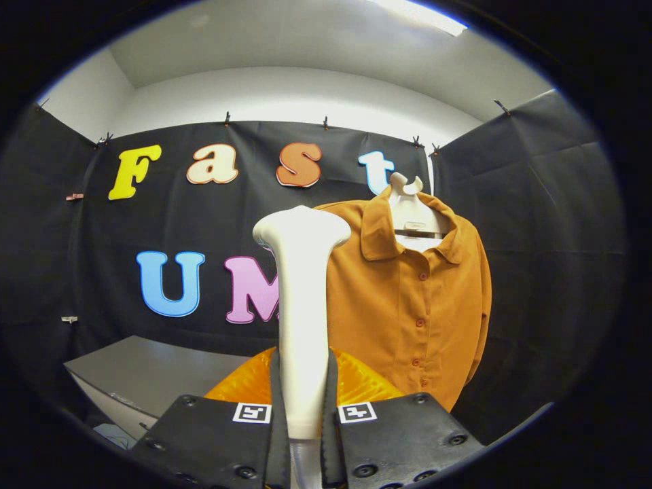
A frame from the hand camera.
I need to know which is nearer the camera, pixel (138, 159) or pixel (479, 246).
It looks like pixel (479, 246) is nearer.

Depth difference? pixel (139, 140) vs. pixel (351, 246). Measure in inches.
I'd say 14.0 inches.

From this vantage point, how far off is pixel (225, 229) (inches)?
Its depth is about 33.4 inches.

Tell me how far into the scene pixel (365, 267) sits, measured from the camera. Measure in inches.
That's 14.9 inches.

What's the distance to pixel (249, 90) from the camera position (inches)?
I'd estimate 38.4 inches.

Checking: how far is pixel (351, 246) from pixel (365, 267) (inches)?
I'd say 1.9 inches.

